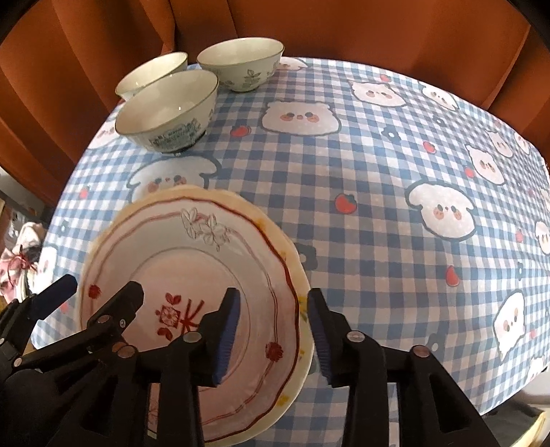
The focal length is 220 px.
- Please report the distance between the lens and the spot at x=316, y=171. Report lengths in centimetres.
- 23.2 cm
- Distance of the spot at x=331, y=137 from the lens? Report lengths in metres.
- 0.255 m
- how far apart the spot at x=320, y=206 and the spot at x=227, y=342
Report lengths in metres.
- 0.161 m
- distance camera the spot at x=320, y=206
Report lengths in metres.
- 0.214 m
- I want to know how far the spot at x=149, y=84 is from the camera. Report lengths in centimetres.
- 22.3 cm
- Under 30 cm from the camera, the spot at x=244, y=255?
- yep
